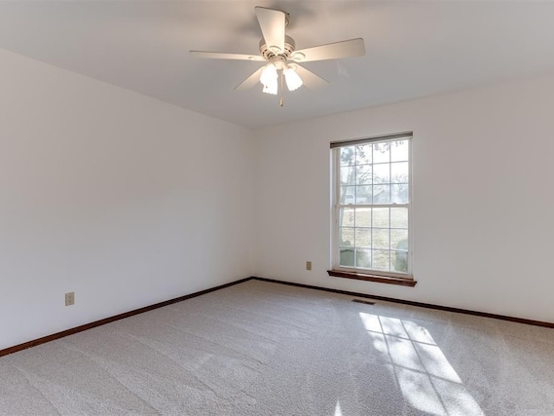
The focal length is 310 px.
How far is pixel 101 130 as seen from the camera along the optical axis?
2.99 meters

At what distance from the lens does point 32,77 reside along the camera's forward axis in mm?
2545

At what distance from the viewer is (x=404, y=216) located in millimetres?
3594

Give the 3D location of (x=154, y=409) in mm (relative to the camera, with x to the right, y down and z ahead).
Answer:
(-680, 1117, 1711)

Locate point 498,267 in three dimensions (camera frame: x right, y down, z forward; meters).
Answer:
(2.20, 0.59, 3.02)

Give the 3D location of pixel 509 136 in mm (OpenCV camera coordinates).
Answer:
(2268, -693, 2958)

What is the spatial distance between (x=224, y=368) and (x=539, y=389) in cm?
198

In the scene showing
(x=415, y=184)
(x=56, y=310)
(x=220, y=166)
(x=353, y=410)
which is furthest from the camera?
(x=220, y=166)

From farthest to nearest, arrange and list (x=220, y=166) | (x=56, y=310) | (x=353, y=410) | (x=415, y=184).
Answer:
(x=220, y=166) > (x=415, y=184) > (x=56, y=310) > (x=353, y=410)

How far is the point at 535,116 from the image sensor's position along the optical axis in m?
2.85

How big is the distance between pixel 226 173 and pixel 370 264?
230cm

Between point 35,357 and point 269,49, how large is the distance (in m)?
2.77

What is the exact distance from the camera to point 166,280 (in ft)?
11.7

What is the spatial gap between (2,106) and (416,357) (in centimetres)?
367

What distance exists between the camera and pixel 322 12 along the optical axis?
1.91 meters

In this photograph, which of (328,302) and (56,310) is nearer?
(56,310)

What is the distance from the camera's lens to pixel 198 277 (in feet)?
12.9

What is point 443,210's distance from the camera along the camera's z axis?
329 centimetres

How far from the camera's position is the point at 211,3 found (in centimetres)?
183

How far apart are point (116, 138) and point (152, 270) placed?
144 centimetres

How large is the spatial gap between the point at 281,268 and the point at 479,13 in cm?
356

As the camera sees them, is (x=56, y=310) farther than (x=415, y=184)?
No

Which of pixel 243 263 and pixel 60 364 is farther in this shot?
pixel 243 263
